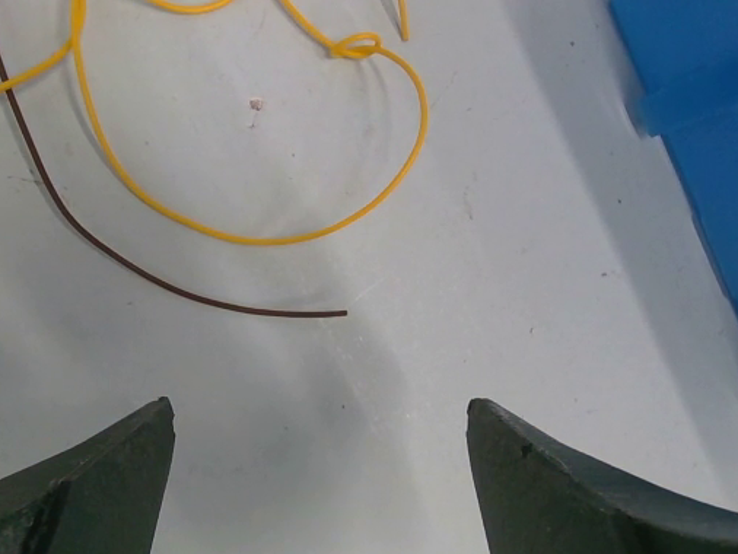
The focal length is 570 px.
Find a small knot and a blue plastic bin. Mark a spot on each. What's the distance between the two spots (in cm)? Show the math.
Small knot: at (353, 48), depth ≈ 18.7 cm
Blue plastic bin: at (706, 51), depth ≈ 19.2 cm
Offset across the image ≈ 12.1 cm
Depth offset = 19.2 − 18.7 = 0.5 cm
Straight-line distance = √(offset across the image² + depth offset²) = √(12.1² + 0.5²) = 12.1 cm
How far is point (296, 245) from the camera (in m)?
0.185
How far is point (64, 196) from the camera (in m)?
0.165
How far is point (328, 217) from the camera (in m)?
0.188
